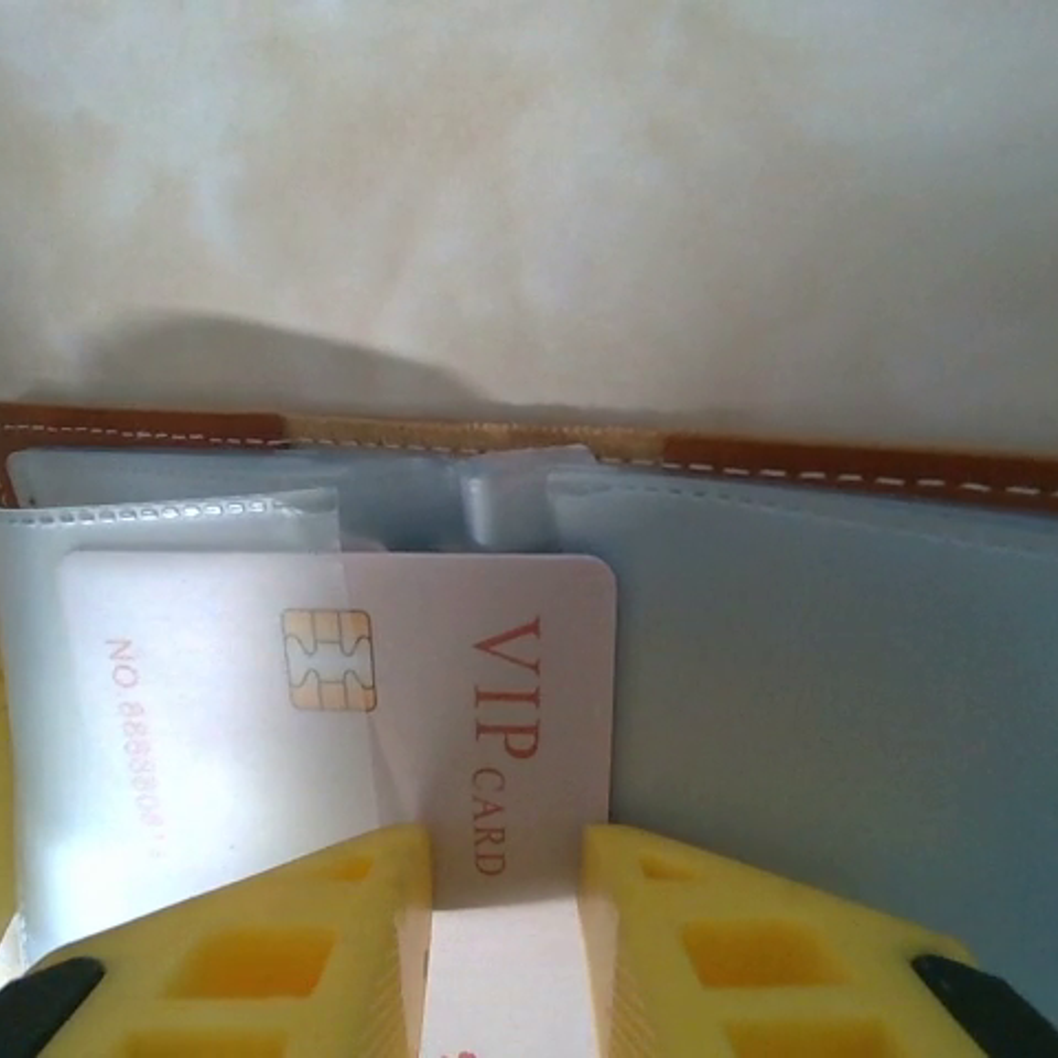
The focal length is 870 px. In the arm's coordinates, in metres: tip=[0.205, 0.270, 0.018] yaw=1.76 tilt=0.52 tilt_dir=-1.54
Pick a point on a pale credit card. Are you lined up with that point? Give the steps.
Pale credit card: pixel (503, 662)
Going straight down, the gripper lands at: (508, 866)
Offset right in the image ~ 0.000 m
Offset up in the image ~ 0.025 m
Image right, in the arm's axes = (cos(yaw), sin(yaw)) = (cos(1.76), sin(1.76)) = (-0.188, 0.982)
Image up, in the arm's axes = (-sin(yaw), cos(yaw)) = (-0.982, -0.188)
Move = offset right * image right + offset up * image up = 0.000 * (-0.188, 0.982) + 0.025 * (-0.982, -0.188) = (-0.025, -0.005) m
Goal = tip + move = (0.205, 0.270) + (-0.025, -0.005) = (0.180, 0.265) m
Distance to move = sqrt((-0.025)**2 + (-0.005)**2) = 0.025 m
Lined up (within 0.02 m)? 0.025 >= 0.02, so no
